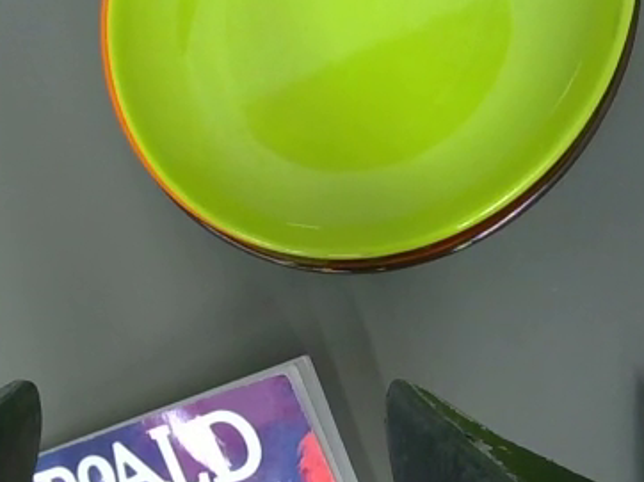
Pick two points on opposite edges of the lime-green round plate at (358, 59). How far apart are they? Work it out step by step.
Physical span ≈ 14.9 cm
Edge pixels: (105, 67), (619, 67)
Span in pixels = 619 - 105 = 514 px
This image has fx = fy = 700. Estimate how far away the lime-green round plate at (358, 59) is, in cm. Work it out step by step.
Distance from the camera = focal length · physical span / span in pixels = 700 · 14.9 / 514 = 20.3 cm
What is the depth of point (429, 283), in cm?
22.5
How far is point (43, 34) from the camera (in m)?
0.261
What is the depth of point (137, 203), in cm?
25.2
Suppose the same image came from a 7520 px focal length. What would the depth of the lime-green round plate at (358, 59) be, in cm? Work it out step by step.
Distance from the camera = focal length · physical span / span in pixels = 7520 · 14.9 / 514 = 218.0 cm
